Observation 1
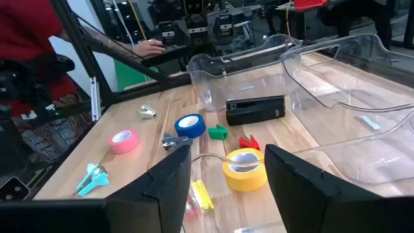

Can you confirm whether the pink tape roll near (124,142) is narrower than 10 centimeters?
Yes.
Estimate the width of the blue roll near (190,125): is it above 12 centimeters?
No.
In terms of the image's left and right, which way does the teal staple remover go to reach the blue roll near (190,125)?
Right.
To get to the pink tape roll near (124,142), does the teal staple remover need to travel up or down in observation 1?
Up.
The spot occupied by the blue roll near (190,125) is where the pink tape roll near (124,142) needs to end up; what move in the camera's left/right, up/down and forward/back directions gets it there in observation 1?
Right by 13.6 centimeters, up by 3.5 centimeters and forward by 0.7 centimeters.
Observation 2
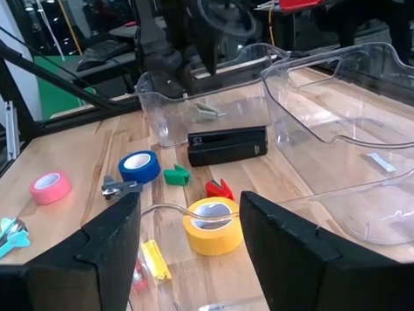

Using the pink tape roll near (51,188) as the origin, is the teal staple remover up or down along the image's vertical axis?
Down.
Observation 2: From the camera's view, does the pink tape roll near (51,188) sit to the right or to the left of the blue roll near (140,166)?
Left.
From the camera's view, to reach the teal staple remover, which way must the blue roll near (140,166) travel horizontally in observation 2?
Left.
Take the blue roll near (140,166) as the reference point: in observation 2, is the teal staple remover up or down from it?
Down.
